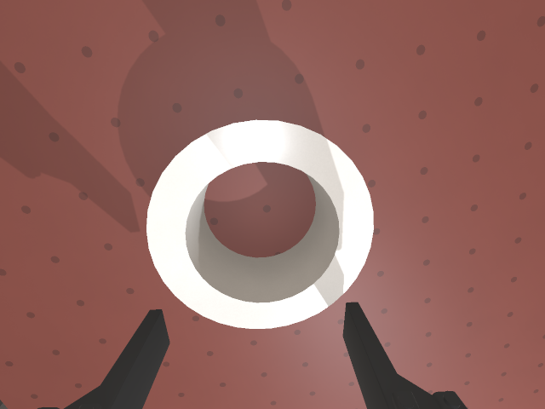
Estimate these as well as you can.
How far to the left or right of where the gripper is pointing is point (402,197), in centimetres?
right by 10.2
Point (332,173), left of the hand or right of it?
right
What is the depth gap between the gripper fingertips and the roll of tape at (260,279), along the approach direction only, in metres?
0.028
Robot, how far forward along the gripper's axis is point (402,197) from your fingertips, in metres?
0.063
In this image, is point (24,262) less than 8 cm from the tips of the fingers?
no
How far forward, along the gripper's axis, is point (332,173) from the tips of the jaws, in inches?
0.5
